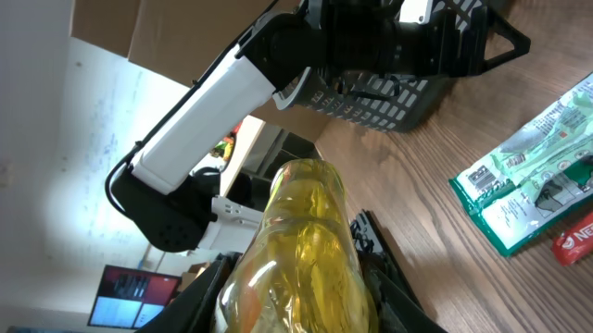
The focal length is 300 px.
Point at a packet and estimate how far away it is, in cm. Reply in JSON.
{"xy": [533, 166], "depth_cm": 36.5}
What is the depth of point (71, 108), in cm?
221.6
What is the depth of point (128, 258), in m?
3.155
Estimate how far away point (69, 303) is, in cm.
324.8
